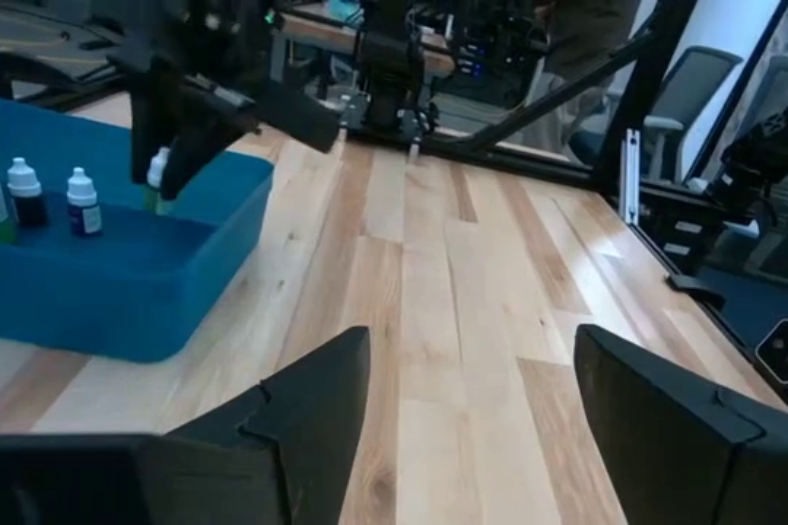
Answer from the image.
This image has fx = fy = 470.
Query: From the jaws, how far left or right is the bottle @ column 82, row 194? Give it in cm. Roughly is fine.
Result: left: 26
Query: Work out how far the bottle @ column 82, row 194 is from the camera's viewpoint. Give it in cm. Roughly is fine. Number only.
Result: 34
